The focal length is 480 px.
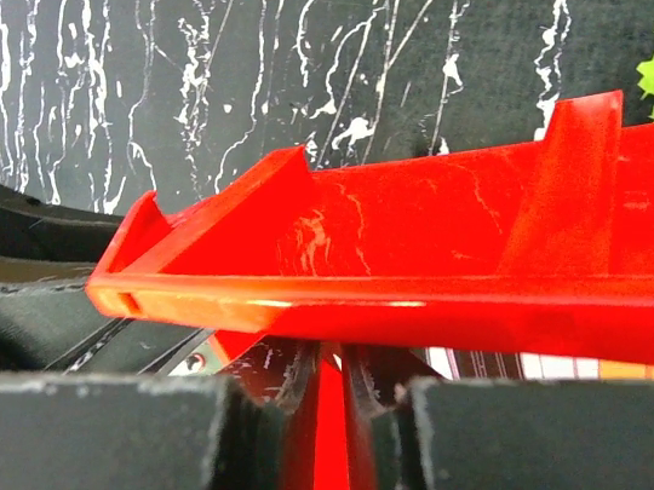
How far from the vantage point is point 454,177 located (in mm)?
126

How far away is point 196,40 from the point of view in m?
0.258

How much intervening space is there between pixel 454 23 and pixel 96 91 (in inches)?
9.94

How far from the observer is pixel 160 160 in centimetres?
28.9

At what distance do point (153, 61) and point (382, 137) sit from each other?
16.4 centimetres

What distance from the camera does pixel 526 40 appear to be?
0.531 feet

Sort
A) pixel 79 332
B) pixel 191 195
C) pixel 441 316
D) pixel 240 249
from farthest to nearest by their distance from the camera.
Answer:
1. pixel 191 195
2. pixel 79 332
3. pixel 240 249
4. pixel 441 316

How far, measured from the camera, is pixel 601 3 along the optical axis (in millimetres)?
148

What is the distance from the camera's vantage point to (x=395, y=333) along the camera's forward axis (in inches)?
2.92

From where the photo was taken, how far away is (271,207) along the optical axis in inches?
5.48

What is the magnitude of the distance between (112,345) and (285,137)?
0.124 m

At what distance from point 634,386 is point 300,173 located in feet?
0.409

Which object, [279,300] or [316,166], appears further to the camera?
[316,166]

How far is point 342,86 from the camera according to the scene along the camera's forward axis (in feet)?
0.682

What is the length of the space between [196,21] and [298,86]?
82mm

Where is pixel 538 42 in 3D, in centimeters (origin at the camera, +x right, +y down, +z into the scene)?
(7.3, -7.0, 16.0)

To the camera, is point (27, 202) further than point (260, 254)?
Yes

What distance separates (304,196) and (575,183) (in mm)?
85

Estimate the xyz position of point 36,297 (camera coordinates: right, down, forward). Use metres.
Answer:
(-0.088, 0.016, 0.145)

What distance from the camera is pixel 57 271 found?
14.5 centimetres

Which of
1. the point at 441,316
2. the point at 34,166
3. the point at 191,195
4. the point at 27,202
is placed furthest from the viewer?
the point at 34,166

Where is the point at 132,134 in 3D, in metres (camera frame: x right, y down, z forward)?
(-0.124, -0.070, 0.303)

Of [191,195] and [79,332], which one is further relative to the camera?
[191,195]
